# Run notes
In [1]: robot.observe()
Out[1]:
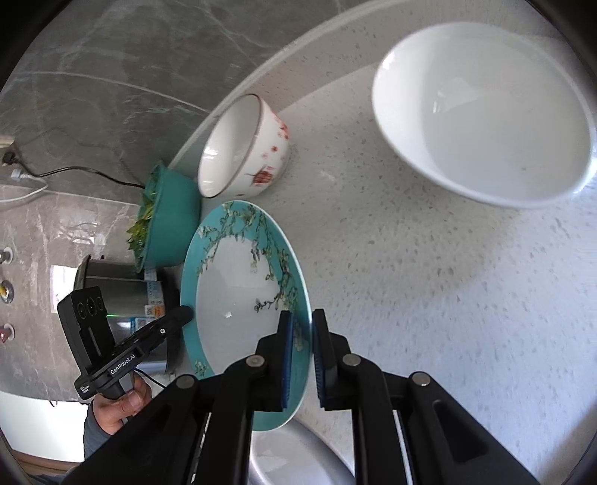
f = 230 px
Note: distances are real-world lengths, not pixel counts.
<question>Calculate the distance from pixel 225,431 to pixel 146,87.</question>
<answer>The distance is about 0.293 m.</answer>
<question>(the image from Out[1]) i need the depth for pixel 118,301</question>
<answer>Around 0.276 m.</answer>
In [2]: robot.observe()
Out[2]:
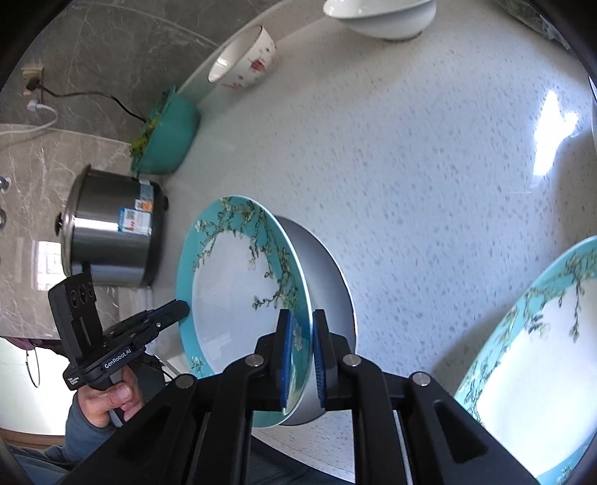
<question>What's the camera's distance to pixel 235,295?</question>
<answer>Depth: 0.189 m.</answer>
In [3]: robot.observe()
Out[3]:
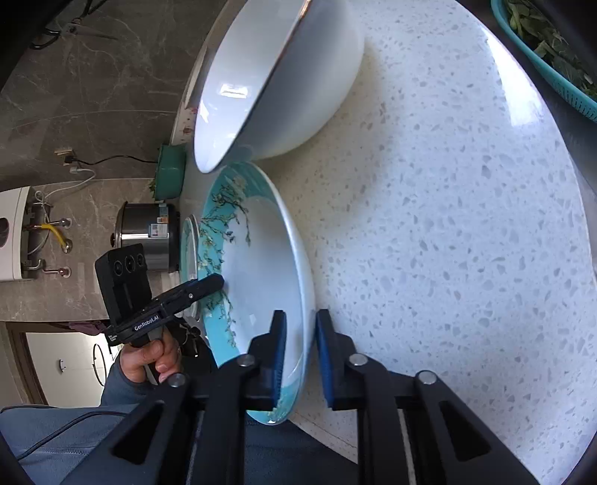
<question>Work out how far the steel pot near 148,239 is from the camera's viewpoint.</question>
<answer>It's 0.547 m away.</answer>
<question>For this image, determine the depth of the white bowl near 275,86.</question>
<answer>About 0.055 m.</answer>
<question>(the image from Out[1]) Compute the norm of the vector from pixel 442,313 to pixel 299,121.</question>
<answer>It's about 0.231 m.</answer>
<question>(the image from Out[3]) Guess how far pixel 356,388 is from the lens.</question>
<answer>0.065 m.</answer>
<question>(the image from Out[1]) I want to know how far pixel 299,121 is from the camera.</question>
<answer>Maybe 0.225 m.</answer>
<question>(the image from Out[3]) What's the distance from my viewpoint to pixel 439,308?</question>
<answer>0.074 m or so.</answer>
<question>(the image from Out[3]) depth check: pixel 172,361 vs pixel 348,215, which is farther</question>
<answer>Pixel 172,361 is more distant.</answer>
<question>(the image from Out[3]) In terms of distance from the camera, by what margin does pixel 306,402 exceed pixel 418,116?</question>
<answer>Around 0.062 m, I think.</answer>
